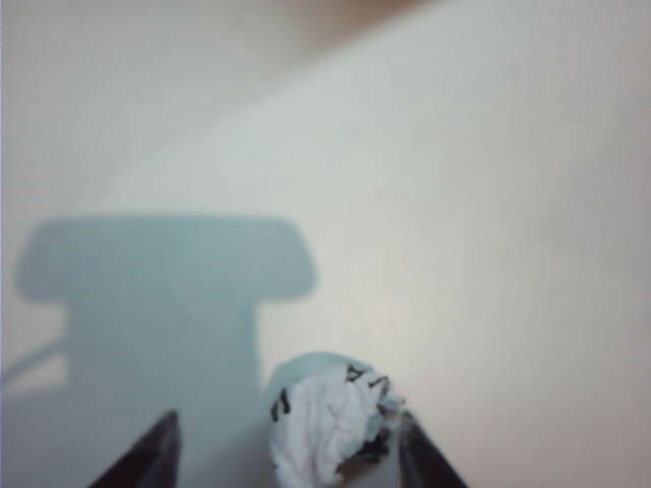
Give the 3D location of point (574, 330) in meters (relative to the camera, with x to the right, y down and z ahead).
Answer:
(0.076, 0.027, 0.146)

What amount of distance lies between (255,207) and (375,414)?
0.231ft

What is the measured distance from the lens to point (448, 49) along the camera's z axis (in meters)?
0.15

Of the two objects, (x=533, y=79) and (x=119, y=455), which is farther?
(x=533, y=79)

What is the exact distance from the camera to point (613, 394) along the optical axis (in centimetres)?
14.5

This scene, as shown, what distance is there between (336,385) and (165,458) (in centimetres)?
5.4

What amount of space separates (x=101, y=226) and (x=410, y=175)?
9.7cm

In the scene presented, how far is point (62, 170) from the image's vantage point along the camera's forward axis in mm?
141

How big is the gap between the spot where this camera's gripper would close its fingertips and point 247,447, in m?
0.05

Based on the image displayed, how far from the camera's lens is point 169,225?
14.2 cm

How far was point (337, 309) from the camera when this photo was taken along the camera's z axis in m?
0.14

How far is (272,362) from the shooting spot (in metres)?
0.14

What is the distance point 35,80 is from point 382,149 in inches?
4.34

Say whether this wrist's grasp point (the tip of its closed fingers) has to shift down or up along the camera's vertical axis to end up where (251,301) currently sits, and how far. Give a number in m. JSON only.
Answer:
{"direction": "up", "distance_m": 0.021}

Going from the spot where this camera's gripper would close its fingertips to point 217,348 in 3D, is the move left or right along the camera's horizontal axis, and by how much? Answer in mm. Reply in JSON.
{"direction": "left", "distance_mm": 26}

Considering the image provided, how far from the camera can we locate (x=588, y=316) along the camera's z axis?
147 mm

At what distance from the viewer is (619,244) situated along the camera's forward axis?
150 millimetres

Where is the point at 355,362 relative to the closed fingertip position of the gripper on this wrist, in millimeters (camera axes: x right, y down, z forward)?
(16, -2, 46)

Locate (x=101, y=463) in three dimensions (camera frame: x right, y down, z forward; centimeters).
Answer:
(-6.7, 6.3, 13.3)

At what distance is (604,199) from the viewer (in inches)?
5.97

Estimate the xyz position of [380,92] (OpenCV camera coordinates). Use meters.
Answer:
(0.015, -0.050, 0.150)

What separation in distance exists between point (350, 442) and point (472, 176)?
89 mm
